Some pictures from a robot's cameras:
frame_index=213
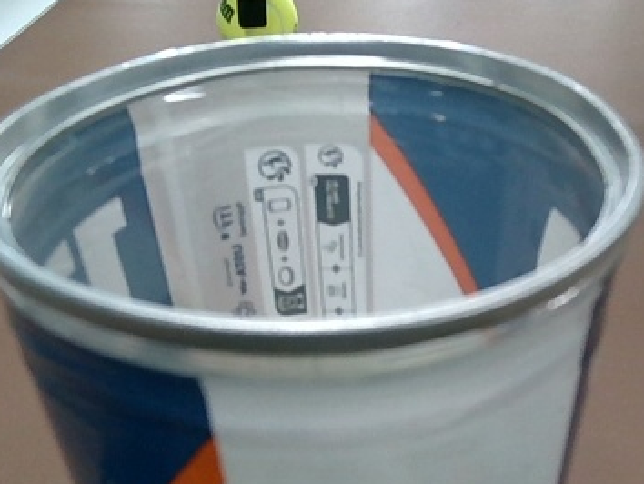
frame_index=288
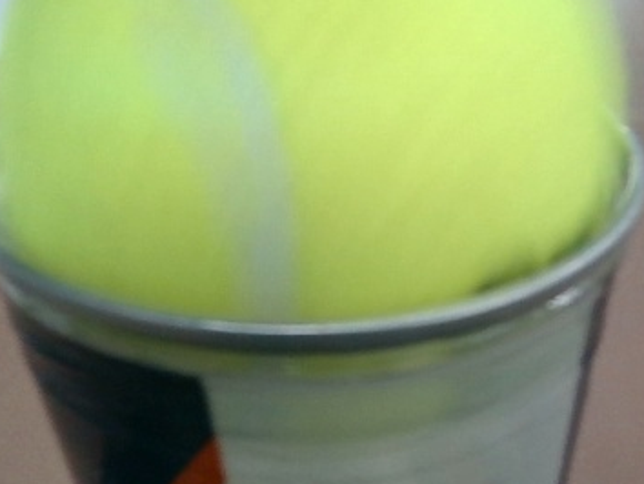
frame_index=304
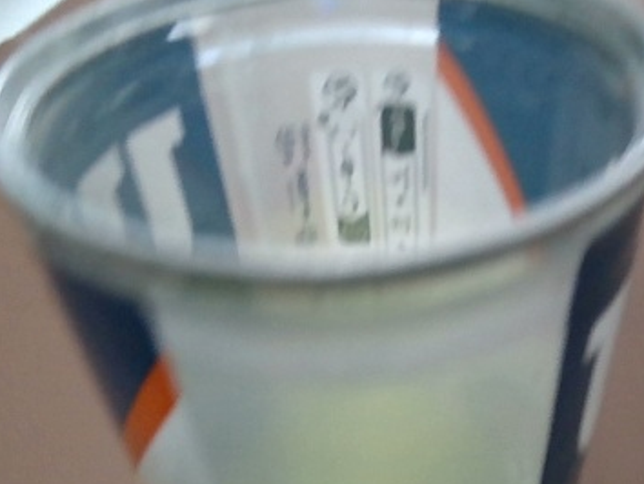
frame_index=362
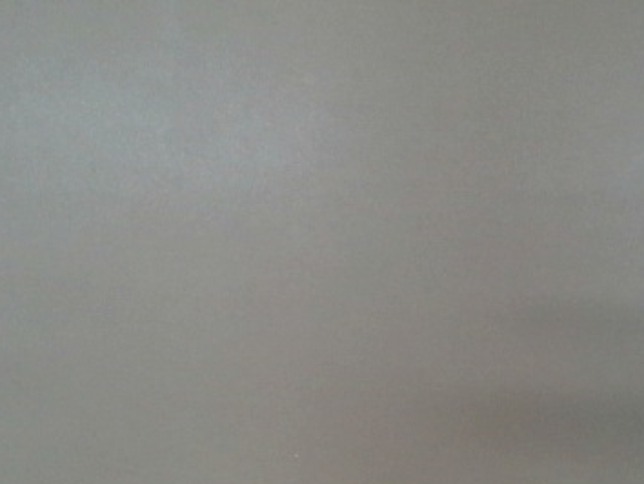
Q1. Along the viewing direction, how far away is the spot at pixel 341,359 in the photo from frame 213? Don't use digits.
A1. seven centimetres

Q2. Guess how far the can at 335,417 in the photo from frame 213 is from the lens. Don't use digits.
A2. eight centimetres

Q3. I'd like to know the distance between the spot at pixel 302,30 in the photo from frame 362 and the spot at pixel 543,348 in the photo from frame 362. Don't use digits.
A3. thirty-four centimetres

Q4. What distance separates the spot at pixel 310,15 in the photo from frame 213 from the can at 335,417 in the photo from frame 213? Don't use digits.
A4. seventy centimetres

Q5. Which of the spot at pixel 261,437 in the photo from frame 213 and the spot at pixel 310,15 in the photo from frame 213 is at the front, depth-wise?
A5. the spot at pixel 261,437 in the photo from frame 213

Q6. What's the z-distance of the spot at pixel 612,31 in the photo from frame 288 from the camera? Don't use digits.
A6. sixty-four centimetres

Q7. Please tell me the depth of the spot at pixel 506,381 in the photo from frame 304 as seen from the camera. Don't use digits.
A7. eleven centimetres

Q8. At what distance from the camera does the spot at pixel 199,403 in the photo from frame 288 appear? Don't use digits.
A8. eight centimetres

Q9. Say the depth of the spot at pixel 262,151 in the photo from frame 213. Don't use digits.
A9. fourteen centimetres

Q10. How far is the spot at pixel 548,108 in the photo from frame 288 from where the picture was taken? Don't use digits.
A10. eight centimetres

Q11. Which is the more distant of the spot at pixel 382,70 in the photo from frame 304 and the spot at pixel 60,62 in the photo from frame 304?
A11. the spot at pixel 382,70 in the photo from frame 304

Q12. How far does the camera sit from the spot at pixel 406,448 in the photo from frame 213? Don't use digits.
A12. eight centimetres

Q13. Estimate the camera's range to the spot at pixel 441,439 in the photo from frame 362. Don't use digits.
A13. sixty-two centimetres

